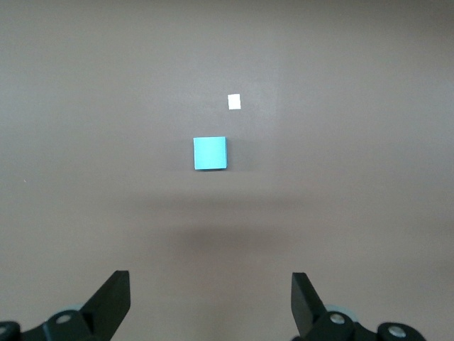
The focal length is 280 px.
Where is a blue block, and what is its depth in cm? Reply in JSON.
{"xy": [210, 149], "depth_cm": 52.7}
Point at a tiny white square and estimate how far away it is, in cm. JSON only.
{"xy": [234, 99], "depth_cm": 56.7}
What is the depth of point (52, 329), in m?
0.10
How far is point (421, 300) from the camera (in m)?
0.62
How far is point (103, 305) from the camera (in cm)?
11.8
